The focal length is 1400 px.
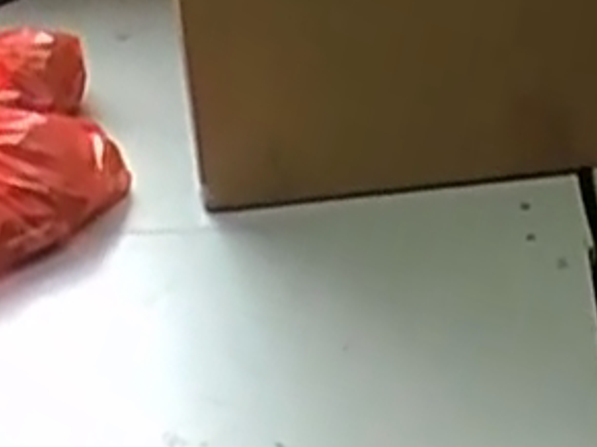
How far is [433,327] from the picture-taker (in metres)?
0.856

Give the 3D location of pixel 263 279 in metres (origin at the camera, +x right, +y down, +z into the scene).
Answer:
(-0.023, 0.036, 0.916)

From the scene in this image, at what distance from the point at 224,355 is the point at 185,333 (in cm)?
3.6

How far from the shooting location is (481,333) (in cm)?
83.8

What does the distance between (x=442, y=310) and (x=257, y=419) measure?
0.542 feet

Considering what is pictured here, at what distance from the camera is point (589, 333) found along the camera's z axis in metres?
0.820

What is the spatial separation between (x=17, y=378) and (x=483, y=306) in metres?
0.292

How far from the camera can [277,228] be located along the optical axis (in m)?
0.972

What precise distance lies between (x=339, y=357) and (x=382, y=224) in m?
0.179

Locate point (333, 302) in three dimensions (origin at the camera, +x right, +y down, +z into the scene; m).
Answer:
(0.022, 0.050, 0.890)

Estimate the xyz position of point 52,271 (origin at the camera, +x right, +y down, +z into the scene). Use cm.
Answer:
(-16.8, 3.3, 95.8)

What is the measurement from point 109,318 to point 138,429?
0.096 m

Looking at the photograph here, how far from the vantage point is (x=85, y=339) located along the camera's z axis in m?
0.881

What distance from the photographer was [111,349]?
0.870m

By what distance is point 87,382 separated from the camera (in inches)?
33.77

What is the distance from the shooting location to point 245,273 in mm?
924

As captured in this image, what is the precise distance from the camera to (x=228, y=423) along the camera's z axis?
761 mm

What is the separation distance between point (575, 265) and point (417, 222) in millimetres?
128
